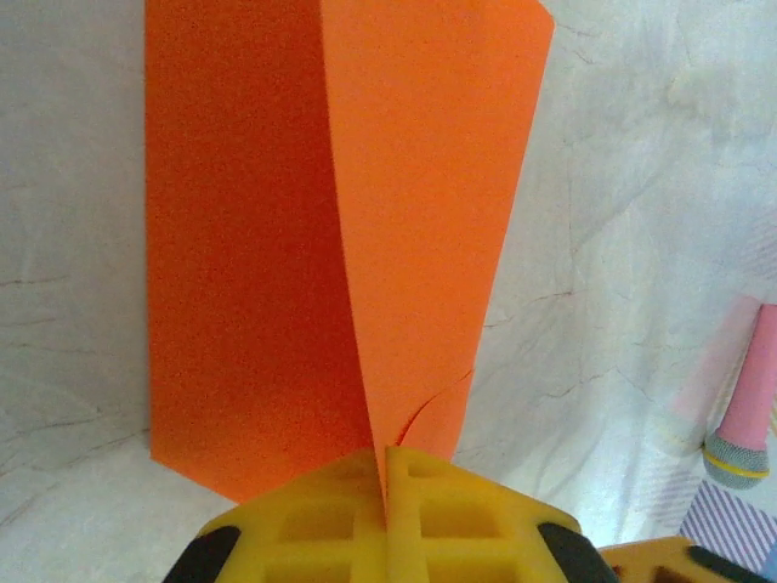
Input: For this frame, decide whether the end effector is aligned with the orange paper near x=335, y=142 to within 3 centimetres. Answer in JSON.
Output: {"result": false}
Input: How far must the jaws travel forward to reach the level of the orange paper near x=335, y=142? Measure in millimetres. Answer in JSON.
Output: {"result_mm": 23}
